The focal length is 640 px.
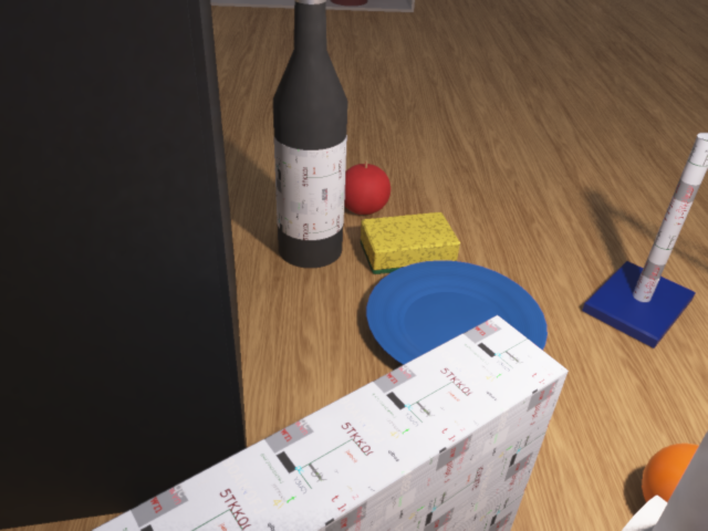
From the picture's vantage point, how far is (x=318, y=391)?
23.19 inches

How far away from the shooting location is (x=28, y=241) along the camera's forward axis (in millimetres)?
330

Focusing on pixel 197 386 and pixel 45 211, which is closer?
pixel 45 211

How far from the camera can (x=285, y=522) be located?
0.931 feet

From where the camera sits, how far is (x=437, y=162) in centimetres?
94.1

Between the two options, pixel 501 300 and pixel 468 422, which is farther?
pixel 501 300

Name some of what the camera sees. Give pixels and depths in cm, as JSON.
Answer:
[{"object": "plate", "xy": [447, 306], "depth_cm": 68.2}, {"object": "sponge", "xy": [407, 241], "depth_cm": 72.3}]

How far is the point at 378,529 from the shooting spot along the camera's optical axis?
32.3 centimetres

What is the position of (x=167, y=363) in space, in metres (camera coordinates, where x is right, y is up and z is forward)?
(-0.116, -0.061, 0.400)

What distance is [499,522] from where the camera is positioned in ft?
1.451

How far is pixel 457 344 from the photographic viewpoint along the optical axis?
0.376 metres

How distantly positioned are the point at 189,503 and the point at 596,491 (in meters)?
0.363

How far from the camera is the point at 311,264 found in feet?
2.388

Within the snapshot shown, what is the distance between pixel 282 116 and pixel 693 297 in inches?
19.00

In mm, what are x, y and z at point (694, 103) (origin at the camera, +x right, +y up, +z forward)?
(612, 291, 1152)

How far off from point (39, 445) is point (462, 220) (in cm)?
55.7

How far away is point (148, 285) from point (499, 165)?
2.249 ft

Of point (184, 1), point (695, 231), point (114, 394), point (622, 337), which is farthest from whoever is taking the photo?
point (695, 231)
